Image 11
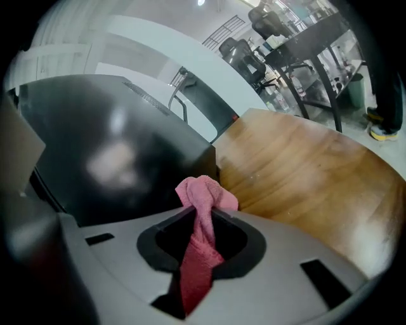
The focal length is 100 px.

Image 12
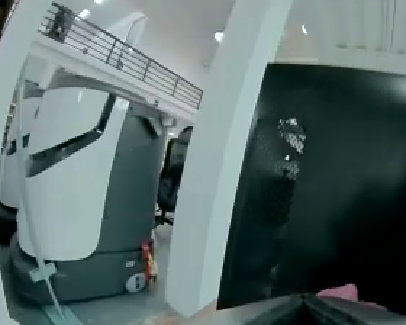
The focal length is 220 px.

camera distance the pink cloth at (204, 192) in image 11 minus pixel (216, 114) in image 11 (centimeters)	-102.2
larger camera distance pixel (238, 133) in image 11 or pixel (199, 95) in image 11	pixel (199, 95) in image 11
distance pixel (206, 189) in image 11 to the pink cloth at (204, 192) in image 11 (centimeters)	0.4
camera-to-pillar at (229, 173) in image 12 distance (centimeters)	110.5
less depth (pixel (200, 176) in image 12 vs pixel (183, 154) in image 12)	pixel (200, 176) in image 12
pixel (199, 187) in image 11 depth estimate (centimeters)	10.4
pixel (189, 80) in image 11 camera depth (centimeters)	92.1
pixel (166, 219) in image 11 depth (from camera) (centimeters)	7.1
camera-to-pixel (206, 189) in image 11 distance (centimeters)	10.3
